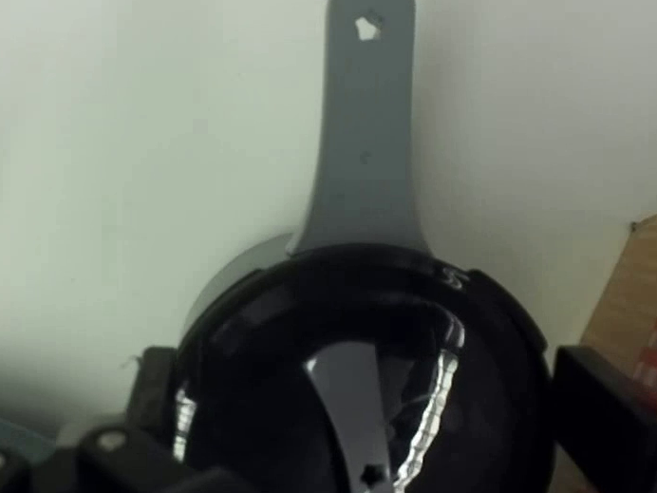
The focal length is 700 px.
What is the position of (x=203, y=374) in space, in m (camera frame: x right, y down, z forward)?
(-0.033, 0.034, 0.183)

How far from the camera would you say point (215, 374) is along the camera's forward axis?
0.599 feet

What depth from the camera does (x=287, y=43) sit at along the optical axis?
0.261m

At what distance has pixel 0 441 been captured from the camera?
0.795 ft

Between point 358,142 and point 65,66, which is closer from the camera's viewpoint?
point 358,142

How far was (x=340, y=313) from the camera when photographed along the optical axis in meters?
0.184

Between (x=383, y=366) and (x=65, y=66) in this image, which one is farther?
(x=65, y=66)

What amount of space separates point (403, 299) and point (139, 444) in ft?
0.302

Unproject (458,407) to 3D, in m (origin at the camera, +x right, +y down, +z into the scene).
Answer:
(0.034, 0.043, 0.189)

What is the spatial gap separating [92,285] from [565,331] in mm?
189

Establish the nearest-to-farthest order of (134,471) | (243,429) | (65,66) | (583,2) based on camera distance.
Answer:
(134,471)
(243,429)
(65,66)
(583,2)

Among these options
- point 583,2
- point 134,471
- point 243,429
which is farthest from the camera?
point 583,2

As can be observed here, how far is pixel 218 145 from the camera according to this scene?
261 mm

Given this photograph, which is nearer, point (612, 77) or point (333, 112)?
point (333, 112)

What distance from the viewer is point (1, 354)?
256mm

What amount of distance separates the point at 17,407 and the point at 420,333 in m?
0.169

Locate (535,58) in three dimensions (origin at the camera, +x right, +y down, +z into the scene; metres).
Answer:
(0.076, -0.070, 0.278)

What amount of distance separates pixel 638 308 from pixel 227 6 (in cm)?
17.8

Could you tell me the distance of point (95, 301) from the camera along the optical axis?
26.0 centimetres

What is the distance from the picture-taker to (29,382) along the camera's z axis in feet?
0.850

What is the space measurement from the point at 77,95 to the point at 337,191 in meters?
0.116

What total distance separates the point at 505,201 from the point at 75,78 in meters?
0.170

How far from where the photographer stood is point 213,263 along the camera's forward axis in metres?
0.266
